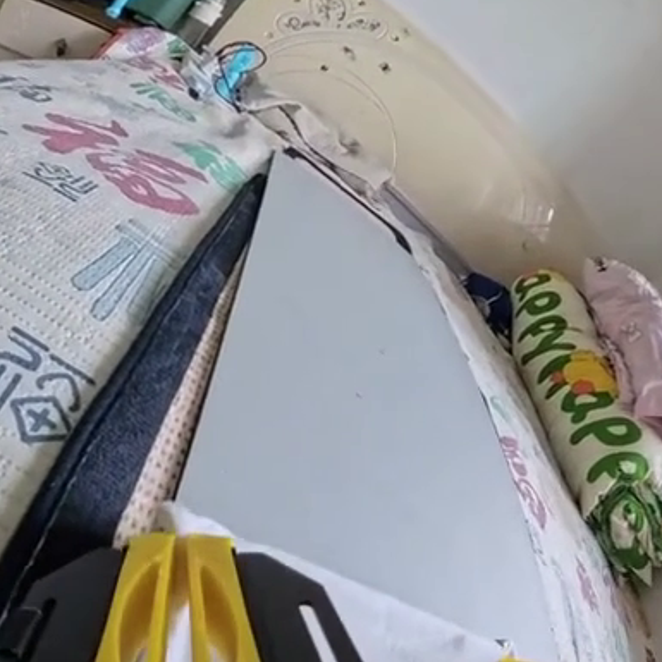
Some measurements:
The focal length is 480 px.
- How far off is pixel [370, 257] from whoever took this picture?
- About 136.4 centimeters
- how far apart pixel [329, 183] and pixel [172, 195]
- About 126.9 centimeters
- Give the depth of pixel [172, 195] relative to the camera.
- About 79.6 centimeters
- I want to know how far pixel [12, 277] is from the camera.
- About 37.7 centimeters
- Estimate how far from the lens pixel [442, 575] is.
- About 50.4 centimeters
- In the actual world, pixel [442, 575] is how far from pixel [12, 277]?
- About 53.7 centimeters
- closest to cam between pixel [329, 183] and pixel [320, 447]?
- Pixel [320, 447]
